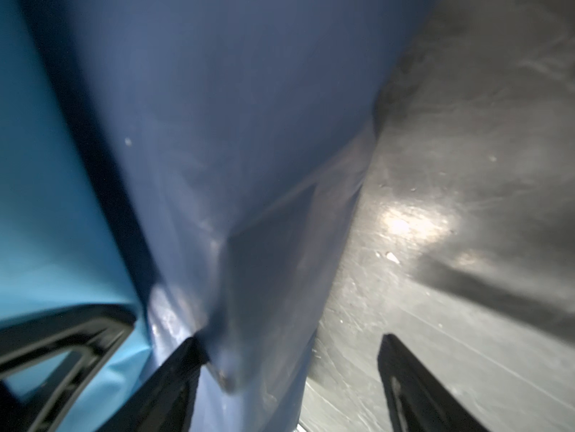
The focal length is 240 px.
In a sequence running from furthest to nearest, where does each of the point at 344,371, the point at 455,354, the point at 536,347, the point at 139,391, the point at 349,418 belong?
the point at 349,418, the point at 344,371, the point at 455,354, the point at 536,347, the point at 139,391

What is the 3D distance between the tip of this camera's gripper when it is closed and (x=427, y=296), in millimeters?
66

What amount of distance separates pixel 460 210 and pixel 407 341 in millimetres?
74

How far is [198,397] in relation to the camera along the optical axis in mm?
115

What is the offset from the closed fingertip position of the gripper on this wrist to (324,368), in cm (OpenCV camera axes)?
(2.8, 6.0, 9.0)

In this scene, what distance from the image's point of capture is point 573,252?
0.237ft

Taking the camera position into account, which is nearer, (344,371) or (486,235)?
(486,235)

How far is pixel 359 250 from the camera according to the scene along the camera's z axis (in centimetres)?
12.2

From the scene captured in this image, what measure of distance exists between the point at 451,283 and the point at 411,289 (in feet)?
0.057

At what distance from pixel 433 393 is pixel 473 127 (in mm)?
74

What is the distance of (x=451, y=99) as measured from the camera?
7.6cm

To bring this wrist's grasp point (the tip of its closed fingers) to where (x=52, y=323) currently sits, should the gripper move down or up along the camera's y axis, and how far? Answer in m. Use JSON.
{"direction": "up", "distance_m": 0.019}

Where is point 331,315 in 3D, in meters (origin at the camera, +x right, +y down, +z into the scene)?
(0.028, 0.059, 0.156)

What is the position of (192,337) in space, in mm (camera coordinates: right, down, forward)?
(-38, 45, 97)

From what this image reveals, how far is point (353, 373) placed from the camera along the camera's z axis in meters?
0.166

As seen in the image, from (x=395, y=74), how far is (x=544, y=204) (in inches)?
2.36

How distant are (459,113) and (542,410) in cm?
11.7

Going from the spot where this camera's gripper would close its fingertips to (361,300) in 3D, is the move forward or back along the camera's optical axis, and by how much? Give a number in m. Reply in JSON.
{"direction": "forward", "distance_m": 0.039}

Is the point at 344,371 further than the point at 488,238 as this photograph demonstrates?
Yes

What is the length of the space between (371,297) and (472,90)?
96 millimetres

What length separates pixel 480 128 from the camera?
0.074 metres

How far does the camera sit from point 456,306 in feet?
0.336

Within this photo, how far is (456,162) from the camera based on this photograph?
0.082 m

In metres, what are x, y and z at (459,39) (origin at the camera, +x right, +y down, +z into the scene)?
(0.051, -0.049, 0.069)

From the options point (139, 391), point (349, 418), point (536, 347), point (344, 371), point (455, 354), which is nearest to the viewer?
point (139, 391)

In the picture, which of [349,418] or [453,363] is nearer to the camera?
[453,363]

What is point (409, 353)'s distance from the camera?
8.0 cm
